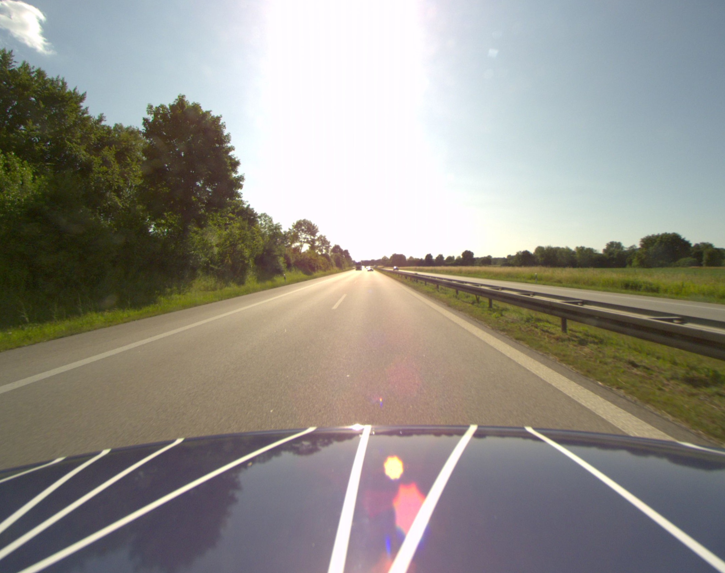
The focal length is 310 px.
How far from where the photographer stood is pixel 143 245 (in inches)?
697

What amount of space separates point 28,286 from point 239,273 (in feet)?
57.6

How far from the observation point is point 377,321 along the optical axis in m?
9.46

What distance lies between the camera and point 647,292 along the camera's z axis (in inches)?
860

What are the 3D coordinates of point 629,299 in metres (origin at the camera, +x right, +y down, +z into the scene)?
(14.08, 0.68, 16.32)

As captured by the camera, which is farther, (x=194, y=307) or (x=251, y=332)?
(x=194, y=307)

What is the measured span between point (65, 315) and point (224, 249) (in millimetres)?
19080

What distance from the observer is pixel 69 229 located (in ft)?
43.5

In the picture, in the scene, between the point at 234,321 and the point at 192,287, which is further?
the point at 192,287

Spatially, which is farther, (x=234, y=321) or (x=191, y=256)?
(x=191, y=256)

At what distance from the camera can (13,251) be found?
1104cm

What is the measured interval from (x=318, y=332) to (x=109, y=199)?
32868 mm

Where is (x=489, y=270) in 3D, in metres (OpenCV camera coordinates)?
(21.42, -2.72, 52.50)

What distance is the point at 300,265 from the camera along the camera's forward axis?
190ft

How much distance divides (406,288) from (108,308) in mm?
15986

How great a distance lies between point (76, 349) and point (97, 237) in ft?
30.0

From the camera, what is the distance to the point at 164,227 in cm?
2494

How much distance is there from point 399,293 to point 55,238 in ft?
52.4

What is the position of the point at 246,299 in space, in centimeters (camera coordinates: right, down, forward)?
(-633, 68, 1727)

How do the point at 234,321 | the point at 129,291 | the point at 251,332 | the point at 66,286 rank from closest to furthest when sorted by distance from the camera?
the point at 251,332, the point at 234,321, the point at 66,286, the point at 129,291

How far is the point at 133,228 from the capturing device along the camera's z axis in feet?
53.9

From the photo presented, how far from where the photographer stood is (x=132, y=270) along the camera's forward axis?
1672cm

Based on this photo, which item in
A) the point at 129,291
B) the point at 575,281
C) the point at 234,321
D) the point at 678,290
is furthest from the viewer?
the point at 575,281
